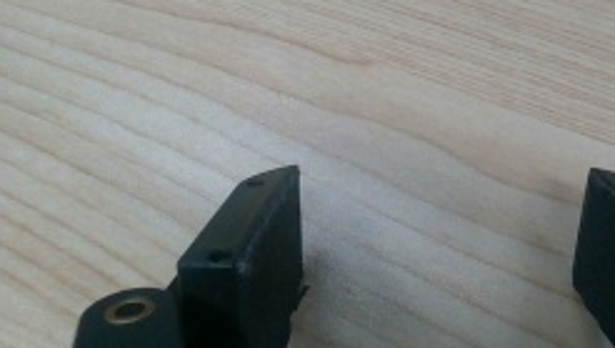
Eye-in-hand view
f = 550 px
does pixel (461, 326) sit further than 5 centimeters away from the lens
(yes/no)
Yes.

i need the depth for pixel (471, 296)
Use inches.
4.0 inches.

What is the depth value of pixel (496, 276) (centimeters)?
10.3 centimeters.

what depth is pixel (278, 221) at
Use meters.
0.082 meters.

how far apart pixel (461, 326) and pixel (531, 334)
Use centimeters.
1.3 centimeters.

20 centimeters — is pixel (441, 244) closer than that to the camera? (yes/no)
Yes.

